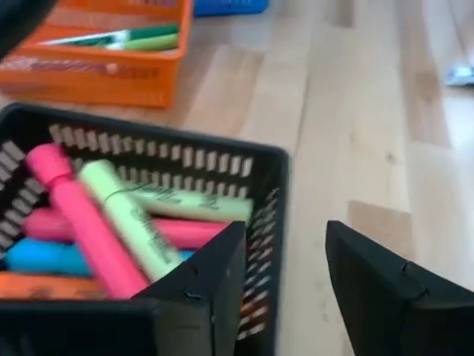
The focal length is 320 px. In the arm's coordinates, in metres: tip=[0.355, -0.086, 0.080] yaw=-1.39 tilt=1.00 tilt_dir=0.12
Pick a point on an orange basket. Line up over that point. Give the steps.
Orange basket: pixel (60, 73)
Going straight down, the gripper lands at: (274, 275)
Gap right in the picture ≈ -0.140 m
Gap up in the picture ≈ 0.136 m
Picture right, in the arm's axes = (cos(yaw), sin(yaw)) = (cos(-1.39), sin(-1.39)) = (0.180, -0.984)
Picture up, in the arm's axes = (-sin(yaw), cos(yaw)) = (0.984, 0.180)
Move = gap right · picture right + gap up · picture up = -0.140 · (0.180, -0.984) + 0.136 · (0.984, 0.180) = (0.109, 0.162) m
Target = tip + move = (0.355, -0.086) + (0.109, 0.162) = (0.464, 0.076) m
Length of the move = √(0.109² + 0.162²) = 0.195 m
Lined up already (within 0.02 m)? 0.195 ≥ 0.02, so no
